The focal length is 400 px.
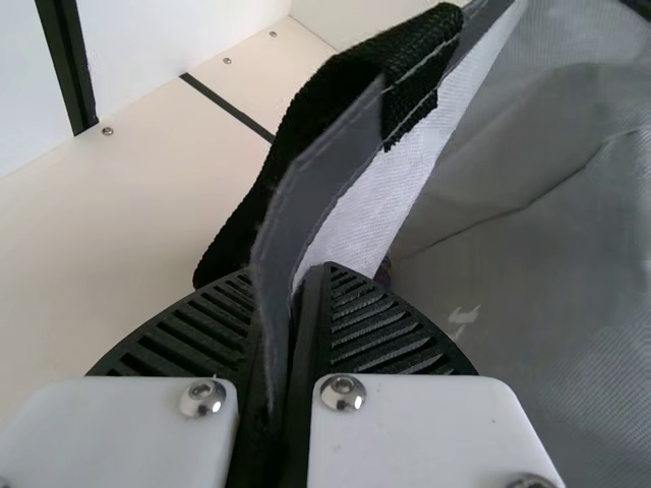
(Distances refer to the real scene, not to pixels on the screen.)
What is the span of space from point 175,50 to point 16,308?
0.409 meters

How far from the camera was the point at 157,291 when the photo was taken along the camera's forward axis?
0.461 m

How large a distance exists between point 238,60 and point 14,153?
38.3cm

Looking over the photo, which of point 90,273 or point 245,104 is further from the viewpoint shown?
point 245,104

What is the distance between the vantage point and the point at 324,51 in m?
0.795

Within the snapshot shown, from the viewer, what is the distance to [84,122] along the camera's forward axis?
51.9 cm

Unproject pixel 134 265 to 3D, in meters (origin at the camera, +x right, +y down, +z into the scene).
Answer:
(-0.225, 0.033, 0.466)

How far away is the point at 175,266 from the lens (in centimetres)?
48.2

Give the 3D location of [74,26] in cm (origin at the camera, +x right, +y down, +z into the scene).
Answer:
(-27.0, -22.7, 42.3)

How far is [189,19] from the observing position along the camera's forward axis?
572 mm

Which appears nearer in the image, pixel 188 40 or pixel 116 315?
pixel 116 315

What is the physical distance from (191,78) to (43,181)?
279 millimetres

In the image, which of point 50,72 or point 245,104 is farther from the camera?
point 245,104

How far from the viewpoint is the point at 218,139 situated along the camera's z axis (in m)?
0.596

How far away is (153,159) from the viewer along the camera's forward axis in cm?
54.3

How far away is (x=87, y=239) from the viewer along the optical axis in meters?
0.461

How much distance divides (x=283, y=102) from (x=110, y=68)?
273 mm
